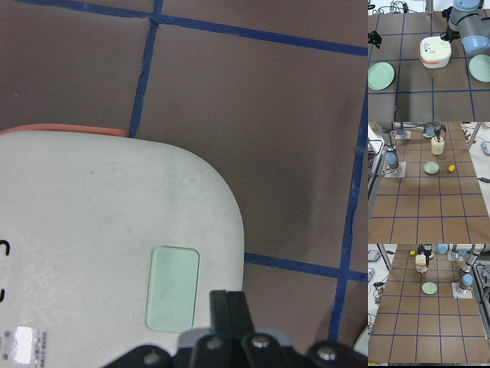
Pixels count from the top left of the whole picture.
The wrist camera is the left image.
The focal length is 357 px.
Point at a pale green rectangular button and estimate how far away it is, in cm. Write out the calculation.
Location: (174, 287)
Edges: (168, 331), (176, 246)
Size in pixels = √((176 - 168)² + (331 - 246)²) = 85 px
Real size ≈ 4.5 cm
Depth = focal length · real size / size in pixels = 357 · 4.5 / 85 = 18.9 cm
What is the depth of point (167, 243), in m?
0.19
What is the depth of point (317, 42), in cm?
38.8
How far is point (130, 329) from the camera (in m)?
0.19
